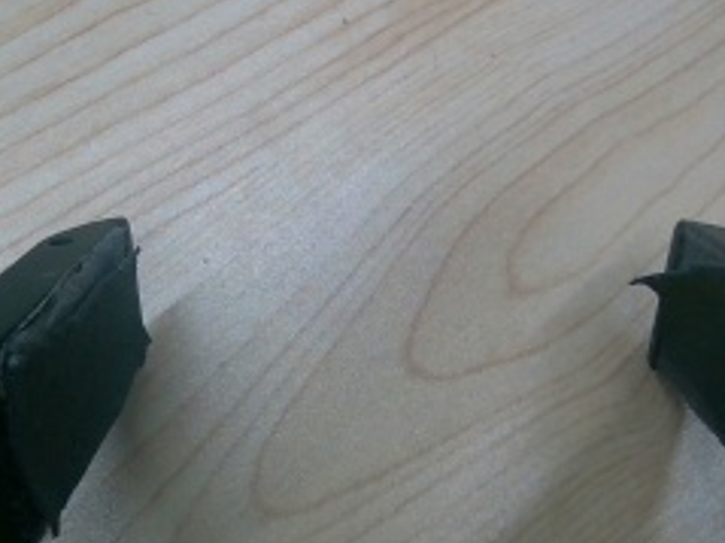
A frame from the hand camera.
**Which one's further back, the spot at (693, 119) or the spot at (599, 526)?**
the spot at (693, 119)

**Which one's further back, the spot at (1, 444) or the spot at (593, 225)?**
the spot at (593, 225)

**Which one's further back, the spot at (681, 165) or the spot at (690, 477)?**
the spot at (681, 165)

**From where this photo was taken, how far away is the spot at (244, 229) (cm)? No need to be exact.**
about 11 cm

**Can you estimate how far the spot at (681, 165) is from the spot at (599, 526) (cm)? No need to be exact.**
about 6 cm

